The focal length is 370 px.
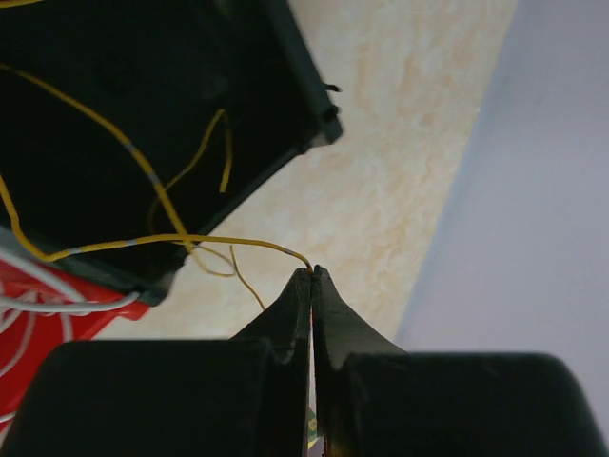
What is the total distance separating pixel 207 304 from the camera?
0.325m

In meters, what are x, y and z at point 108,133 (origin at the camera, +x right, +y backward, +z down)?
(-0.101, -0.184, -0.048)

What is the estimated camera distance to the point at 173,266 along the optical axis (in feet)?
0.647

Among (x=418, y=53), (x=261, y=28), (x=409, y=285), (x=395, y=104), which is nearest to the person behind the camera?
(x=261, y=28)

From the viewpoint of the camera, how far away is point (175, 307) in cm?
30.0

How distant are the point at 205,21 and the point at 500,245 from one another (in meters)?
0.445

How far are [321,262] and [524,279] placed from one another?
27.8cm

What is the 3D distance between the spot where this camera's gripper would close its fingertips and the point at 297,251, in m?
0.212

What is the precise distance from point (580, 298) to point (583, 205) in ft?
0.388

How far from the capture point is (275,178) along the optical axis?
0.281 meters

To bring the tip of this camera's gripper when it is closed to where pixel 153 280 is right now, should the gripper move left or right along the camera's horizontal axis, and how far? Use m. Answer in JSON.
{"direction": "left", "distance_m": 0.071}

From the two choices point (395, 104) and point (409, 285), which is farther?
point (409, 285)

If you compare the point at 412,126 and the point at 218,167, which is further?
the point at 412,126

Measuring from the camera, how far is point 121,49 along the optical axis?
166mm

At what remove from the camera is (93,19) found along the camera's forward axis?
0.505 feet

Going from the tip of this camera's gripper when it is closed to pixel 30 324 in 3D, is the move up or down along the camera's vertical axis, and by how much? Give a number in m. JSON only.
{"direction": "down", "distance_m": 0.035}

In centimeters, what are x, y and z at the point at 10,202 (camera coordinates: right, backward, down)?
(-8.5, -10.5, -0.8)

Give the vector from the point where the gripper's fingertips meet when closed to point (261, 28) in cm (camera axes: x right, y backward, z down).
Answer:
(-1.8, 1.8, -9.1)

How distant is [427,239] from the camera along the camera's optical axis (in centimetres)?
55.4

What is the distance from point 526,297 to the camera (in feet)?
1.593

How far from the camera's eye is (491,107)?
40.6 cm

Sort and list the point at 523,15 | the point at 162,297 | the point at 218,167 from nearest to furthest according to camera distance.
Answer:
the point at 162,297
the point at 218,167
the point at 523,15

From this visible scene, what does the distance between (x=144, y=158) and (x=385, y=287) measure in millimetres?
437

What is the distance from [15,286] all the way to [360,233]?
331 mm

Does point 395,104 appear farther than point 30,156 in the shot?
Yes

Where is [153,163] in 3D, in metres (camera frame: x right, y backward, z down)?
(-0.087, -0.208, -0.037)
